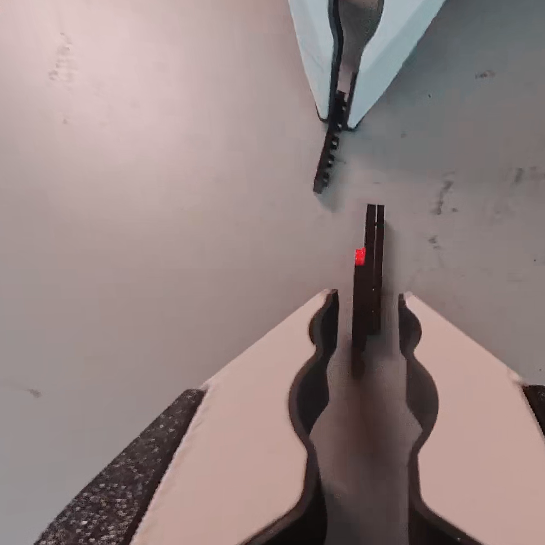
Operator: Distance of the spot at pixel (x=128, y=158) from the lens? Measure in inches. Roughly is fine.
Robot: 8
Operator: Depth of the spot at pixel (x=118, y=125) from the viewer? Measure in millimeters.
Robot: 200
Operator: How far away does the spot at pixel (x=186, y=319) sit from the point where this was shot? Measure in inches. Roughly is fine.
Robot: 7
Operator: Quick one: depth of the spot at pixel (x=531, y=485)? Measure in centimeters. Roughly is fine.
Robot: 6
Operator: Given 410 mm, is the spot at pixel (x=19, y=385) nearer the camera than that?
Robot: Yes
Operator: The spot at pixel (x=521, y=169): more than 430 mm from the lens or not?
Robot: No
